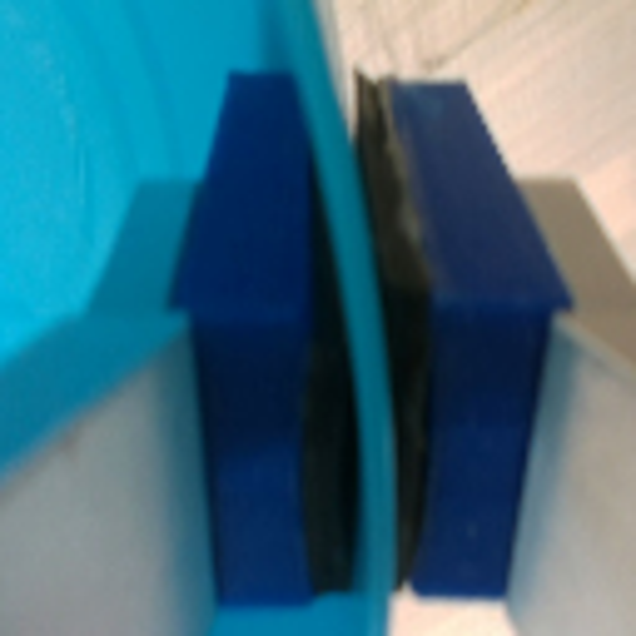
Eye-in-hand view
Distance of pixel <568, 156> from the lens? Estimated at 11.9 inches.
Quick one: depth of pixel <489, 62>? Looks like 11.1 inches.
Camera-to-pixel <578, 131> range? About 11.8 inches from the camera.
